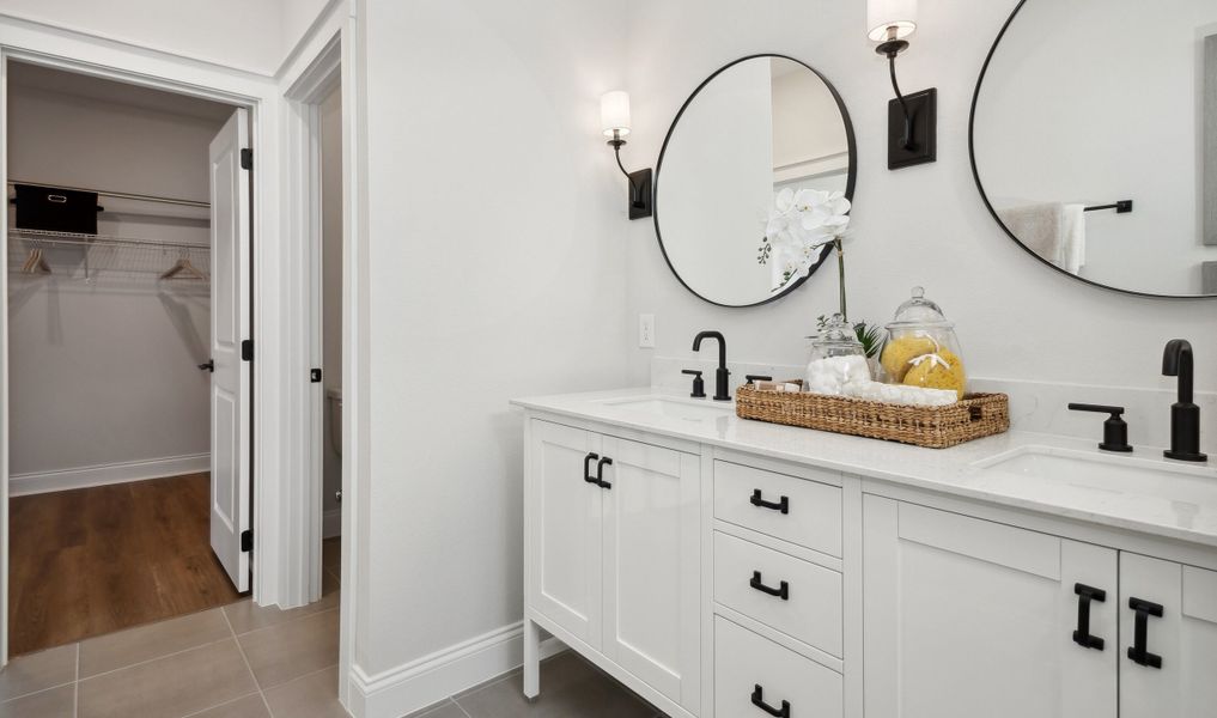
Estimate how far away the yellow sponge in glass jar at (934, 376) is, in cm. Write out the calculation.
Edges: (903, 377), (966, 377)
Physical size ≈ 13.1 cm
Apparent size = 966 − 903 = 63 px
Focal length ≈ 610 px
Depth = focal length × physical size / apparent size = 610 × 13.1 / 63 = 126.8 cm
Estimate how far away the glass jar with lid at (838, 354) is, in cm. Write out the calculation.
Edges: (838, 313), (838, 395)
Physical size ≈ 19.0 cm
Apparent size = 395 − 313 = 82 px
Depth = focal length × physical size / apparent size = 610 × 19.0 / 82 = 141.3 cm
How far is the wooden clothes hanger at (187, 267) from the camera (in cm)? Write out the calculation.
Edges: (159, 276), (208, 276)
Physical size ≈ 36.2 cm
Apparent size = 208 − 159 = 49 px
Depth = focal length × physical size / apparent size = 610 × 36.2 / 49 = 450.7 cm
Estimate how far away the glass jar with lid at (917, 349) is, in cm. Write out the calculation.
Edges: (920, 287), (920, 388)
Physical size ≈ 21.9 cm
Apparent size = 388 − 287 = 101 px
Depth = focal length × physical size / apparent size = 610 × 21.9 / 101 = 132.3 cm
